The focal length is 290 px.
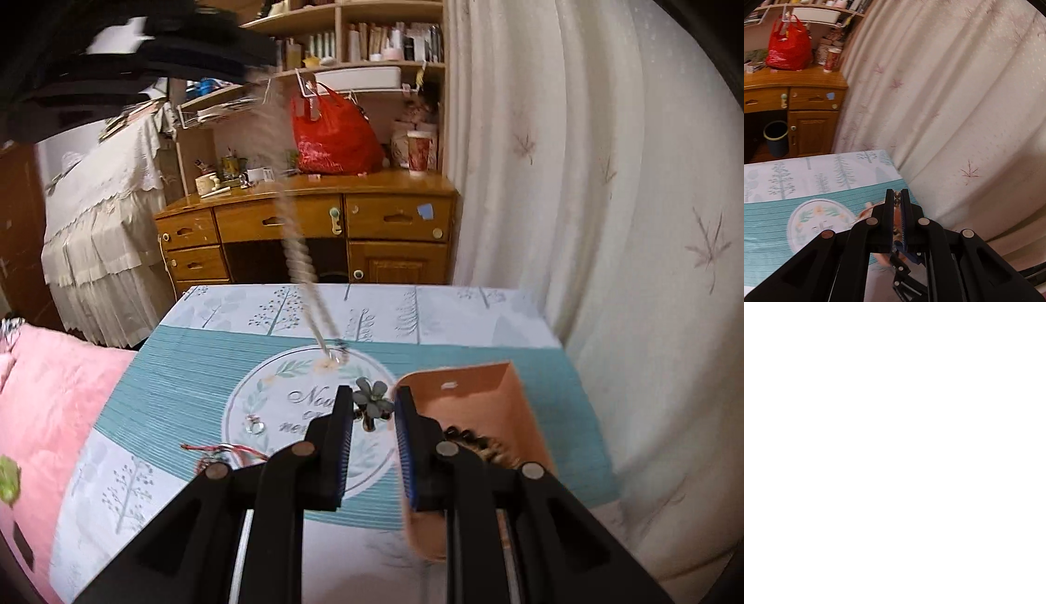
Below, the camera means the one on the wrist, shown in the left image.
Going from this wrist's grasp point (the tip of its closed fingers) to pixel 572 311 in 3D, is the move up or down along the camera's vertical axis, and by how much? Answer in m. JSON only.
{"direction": "up", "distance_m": 0.049}

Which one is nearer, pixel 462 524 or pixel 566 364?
pixel 462 524

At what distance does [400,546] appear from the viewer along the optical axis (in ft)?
0.58

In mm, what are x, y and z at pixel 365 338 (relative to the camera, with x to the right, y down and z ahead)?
(-10, 23, 376)

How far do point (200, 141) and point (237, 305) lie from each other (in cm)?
120.2

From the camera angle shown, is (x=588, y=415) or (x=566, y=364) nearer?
(x=588, y=415)

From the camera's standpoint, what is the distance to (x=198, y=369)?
332mm

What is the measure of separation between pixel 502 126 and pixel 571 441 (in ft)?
1.66

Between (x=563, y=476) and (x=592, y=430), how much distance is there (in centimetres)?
7.6

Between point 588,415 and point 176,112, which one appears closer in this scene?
point 588,415

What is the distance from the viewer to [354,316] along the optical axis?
0.41m

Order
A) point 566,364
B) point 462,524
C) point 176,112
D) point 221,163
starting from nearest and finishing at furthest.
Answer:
point 462,524 → point 566,364 → point 176,112 → point 221,163

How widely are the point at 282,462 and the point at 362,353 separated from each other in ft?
0.94

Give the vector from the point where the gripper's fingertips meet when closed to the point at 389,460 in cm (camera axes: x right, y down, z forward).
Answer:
(1.3, 9.4, 11.5)

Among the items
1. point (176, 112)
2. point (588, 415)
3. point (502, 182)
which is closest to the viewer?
point (588, 415)

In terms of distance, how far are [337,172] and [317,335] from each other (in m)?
0.79

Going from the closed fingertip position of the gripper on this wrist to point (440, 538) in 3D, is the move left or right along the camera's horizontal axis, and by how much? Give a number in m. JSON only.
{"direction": "right", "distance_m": 0.053}

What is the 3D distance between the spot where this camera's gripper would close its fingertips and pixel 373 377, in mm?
196

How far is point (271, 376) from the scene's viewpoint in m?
0.33

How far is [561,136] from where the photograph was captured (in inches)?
11.26

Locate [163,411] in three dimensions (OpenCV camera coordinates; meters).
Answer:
(-0.262, 0.116, 0.273)

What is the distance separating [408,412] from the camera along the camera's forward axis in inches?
3.70

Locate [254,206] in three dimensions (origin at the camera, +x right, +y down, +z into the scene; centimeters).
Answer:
(-40.0, -38.4, 84.7)

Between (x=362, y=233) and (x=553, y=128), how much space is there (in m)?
0.66

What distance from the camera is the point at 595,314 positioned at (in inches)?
11.23

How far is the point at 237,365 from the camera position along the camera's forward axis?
339mm

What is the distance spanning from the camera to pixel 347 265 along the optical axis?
972 mm
